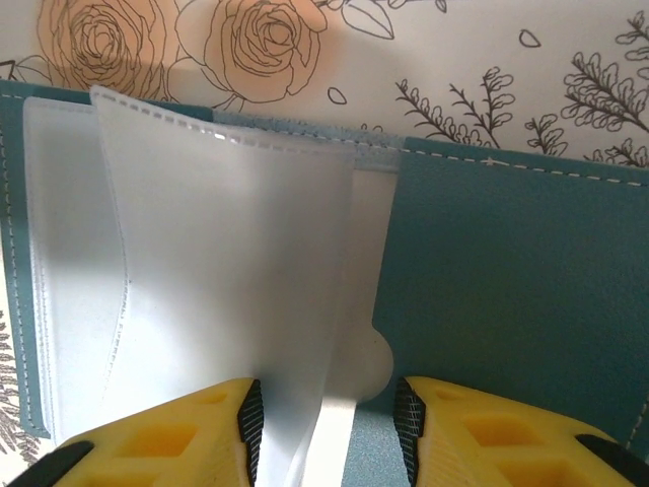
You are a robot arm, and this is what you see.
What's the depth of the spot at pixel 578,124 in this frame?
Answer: Approximately 74 mm
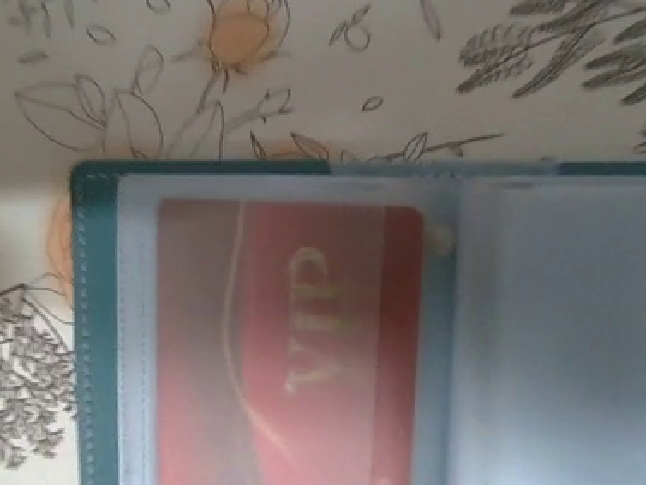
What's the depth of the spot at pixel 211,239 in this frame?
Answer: Approximately 142 mm
